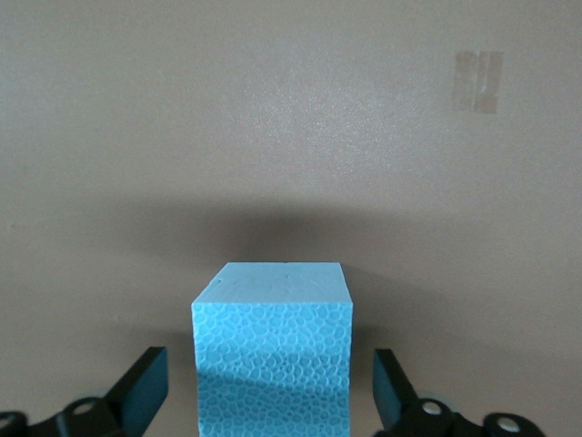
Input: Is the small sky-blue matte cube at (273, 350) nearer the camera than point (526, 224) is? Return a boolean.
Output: True
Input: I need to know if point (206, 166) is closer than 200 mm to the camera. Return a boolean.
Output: True
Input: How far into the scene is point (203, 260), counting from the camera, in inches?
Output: Approximately 6.9 in.
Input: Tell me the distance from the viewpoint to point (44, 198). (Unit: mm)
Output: 174 mm from the camera.
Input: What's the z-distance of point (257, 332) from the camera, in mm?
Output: Approximately 123 mm.
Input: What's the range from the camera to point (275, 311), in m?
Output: I'd estimate 0.121 m.
